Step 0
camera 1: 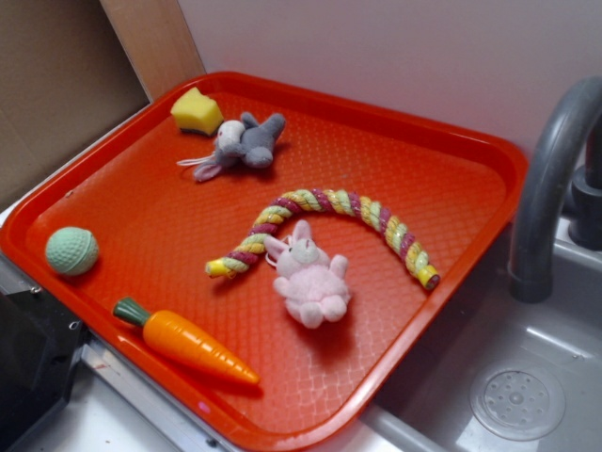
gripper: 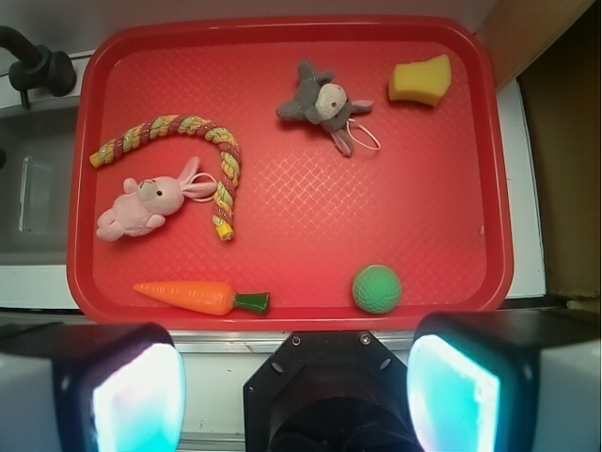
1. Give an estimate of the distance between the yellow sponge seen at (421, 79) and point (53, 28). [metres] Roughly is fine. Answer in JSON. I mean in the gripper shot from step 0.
{"value_m": 0.39}
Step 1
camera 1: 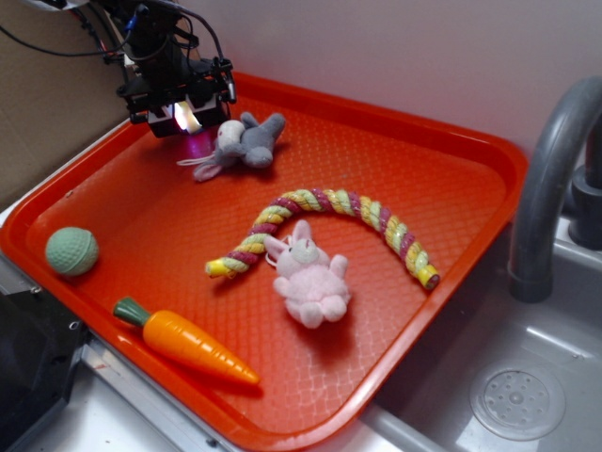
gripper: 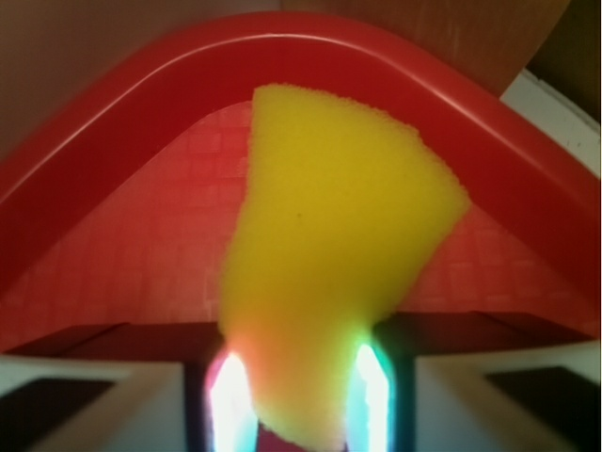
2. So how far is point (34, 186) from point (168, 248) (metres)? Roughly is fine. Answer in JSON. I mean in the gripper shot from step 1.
{"value_m": 0.04}
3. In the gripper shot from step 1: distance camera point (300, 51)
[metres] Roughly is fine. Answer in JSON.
{"value_m": 0.08}
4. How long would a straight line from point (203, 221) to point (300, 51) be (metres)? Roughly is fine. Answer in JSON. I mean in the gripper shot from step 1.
{"value_m": 0.05}
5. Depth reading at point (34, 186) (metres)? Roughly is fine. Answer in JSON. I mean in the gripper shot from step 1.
{"value_m": 0.07}
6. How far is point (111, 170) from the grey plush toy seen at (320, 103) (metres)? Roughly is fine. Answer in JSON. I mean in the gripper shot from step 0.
{"value_m": 0.22}
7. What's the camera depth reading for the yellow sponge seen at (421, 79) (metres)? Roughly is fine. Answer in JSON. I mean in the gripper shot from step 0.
{"value_m": 0.28}
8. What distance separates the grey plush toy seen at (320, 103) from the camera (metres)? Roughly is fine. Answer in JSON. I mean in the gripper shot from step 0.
{"value_m": 0.28}
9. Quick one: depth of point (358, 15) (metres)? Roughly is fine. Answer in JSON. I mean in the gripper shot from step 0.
{"value_m": 0.31}
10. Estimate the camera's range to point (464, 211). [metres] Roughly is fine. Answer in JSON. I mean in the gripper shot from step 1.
{"value_m": 0.08}
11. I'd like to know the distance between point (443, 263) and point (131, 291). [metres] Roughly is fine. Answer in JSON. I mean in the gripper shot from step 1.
{"value_m": 0.08}
